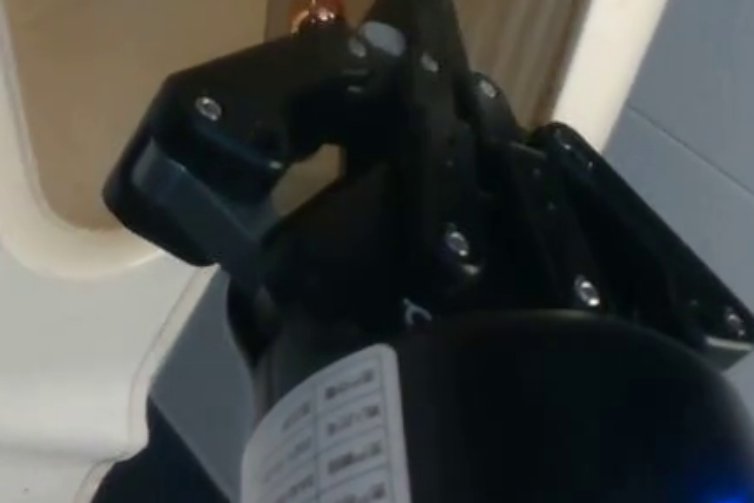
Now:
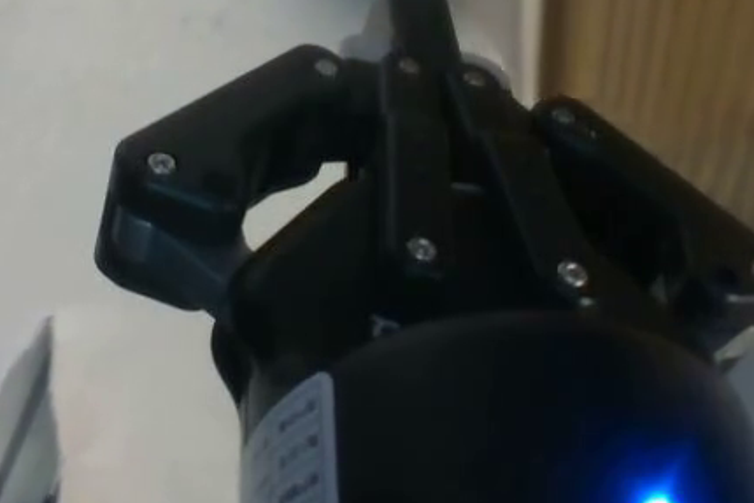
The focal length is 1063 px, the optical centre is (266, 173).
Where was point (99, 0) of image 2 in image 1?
out of view
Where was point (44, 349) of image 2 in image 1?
out of view
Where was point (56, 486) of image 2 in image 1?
out of view
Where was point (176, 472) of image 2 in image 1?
out of view
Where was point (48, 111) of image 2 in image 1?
out of view
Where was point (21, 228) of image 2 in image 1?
out of view
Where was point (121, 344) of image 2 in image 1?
out of view
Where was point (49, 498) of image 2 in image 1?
out of view
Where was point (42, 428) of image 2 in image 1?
out of view
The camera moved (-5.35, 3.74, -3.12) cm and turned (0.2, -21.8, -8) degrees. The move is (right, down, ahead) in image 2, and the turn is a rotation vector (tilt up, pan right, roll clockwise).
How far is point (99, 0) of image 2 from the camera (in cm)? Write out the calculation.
Same point in image 1: out of view, so can't triangulate
Depth by eye ~ 48.9 cm
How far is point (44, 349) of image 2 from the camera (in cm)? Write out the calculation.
Same point in image 1: out of view, so can't triangulate
Depth by eye ~ 63.7 cm
